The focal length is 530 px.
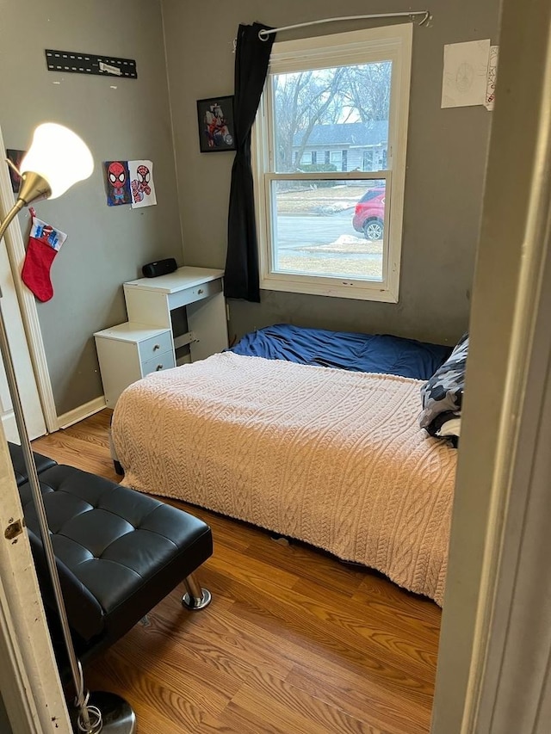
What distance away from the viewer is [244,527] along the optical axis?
2320 mm

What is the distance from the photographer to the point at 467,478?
21.2 inches

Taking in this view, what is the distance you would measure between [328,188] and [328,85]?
0.57 metres

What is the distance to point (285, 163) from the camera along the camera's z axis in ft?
11.2

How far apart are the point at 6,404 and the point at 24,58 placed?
1.78m

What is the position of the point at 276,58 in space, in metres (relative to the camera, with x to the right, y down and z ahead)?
(0.01, -1.83, 3.16)

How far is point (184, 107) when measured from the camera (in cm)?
360

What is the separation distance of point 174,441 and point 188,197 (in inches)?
84.1

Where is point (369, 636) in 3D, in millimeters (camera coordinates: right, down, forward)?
(312, 893, 1769)

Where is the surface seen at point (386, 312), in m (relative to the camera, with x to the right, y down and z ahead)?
(0.69, -0.34, 3.32)

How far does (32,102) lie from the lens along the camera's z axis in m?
2.80

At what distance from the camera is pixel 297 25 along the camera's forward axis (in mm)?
3023

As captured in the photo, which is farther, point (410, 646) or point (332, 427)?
point (332, 427)

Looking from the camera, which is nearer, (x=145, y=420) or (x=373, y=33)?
(x=145, y=420)

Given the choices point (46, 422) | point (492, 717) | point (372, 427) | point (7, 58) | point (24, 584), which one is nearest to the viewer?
point (492, 717)

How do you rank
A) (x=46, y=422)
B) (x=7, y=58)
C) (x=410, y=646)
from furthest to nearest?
(x=46, y=422)
(x=7, y=58)
(x=410, y=646)

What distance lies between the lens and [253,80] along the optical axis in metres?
3.22

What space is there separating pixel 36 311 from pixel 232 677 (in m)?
2.21

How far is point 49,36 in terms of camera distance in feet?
9.27

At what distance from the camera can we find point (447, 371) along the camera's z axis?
1.98 metres

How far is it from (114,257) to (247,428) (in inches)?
71.9

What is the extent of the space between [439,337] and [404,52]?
5.12 ft

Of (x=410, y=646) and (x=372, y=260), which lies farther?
(x=372, y=260)
